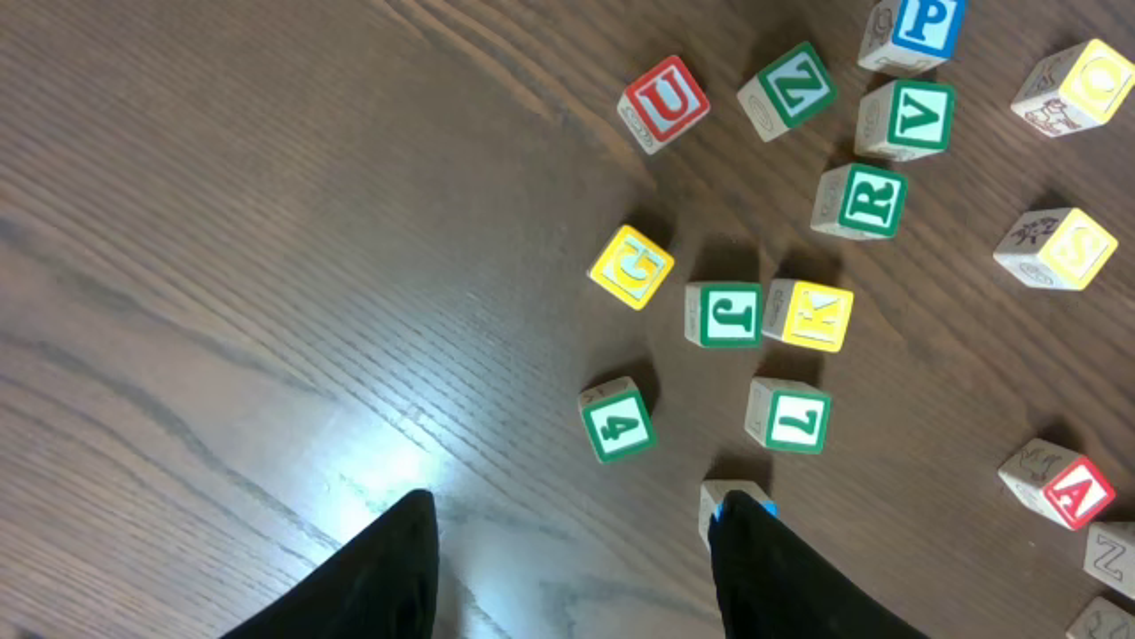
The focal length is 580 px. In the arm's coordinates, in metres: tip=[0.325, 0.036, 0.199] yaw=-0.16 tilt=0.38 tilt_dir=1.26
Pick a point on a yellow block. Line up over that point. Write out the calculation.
Yellow block: at (632, 267)
Spot straight below the gripper: (546, 354)
Offset right in the image ≈ 0.039 m
Offset up in the image ≈ 0.045 m
Image right, in the arm's axes = (cos(yaw), sin(yaw)) = (cos(-0.16), sin(-0.16)) = (0.987, -0.159)
Image up, in the arm's axes = (-sin(yaw), cos(yaw)) = (0.159, 0.987)
Move = offset right × image right + offset up × image up = 0.039 × (0.987, -0.159) + 0.045 × (0.159, 0.987) = (0.046, 0.038) m
Target = tip + move = (0.325, 0.036) + (0.046, 0.038) = (0.371, 0.074) m
Length of the move = √(0.046² + 0.038²) = 0.060 m
Lined up already (within 0.02 m)? 0.060 ≥ 0.02, so no
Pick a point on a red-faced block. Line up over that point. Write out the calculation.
Red-faced block: at (664, 105)
Spot straight below the gripper: (546, 354)
Offset right in the image ≈ 0.052 m
Offset up in the image ≈ 0.118 m
Image right, in the arm's axes = (cos(yaw), sin(yaw)) = (cos(-0.16), sin(-0.16)) = (0.987, -0.159)
Image up, in the arm's axes = (-sin(yaw), cos(yaw)) = (0.159, 0.987)
Move = offset right × image right + offset up × image up = 0.052 × (0.987, -0.159) + 0.118 × (0.159, 0.987) = (0.070, 0.108) m
Target = tip + move = (0.325, 0.036) + (0.070, 0.108) = (0.395, 0.144) m
Length of the move = √(0.070² + 0.108²) = 0.129 m
Lined up already (within 0.02 m)? 0.129 ≥ 0.02, so no
